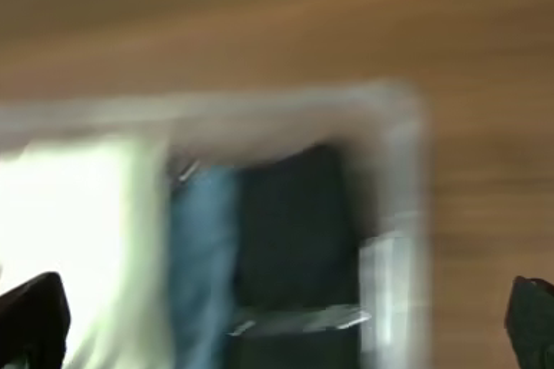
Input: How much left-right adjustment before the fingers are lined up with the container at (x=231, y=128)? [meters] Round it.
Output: Close to 0.06 m left.
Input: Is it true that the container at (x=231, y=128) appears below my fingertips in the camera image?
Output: No.
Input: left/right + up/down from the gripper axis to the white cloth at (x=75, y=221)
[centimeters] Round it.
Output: Go 17 cm left and 14 cm down.
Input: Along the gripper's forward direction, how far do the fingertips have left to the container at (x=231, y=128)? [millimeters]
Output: Around 313 mm to go.
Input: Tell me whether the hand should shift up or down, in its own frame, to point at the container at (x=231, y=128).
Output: Move the gripper down.
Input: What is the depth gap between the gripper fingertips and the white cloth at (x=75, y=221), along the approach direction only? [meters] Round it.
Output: Around 0.22 m forward.
